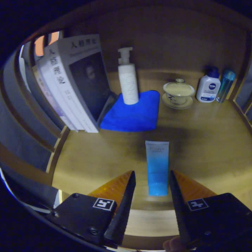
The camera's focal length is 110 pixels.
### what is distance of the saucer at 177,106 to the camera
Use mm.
The saucer at 177,106 sits about 276 millimeters away.

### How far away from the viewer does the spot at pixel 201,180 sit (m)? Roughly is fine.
Around 0.15 meters.

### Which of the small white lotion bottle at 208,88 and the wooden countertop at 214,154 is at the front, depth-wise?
Closer: the wooden countertop

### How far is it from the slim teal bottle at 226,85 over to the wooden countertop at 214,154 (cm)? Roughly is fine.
I get 25 centimeters.

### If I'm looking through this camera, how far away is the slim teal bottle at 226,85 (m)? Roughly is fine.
About 0.21 meters.

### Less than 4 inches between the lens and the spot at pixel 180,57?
no

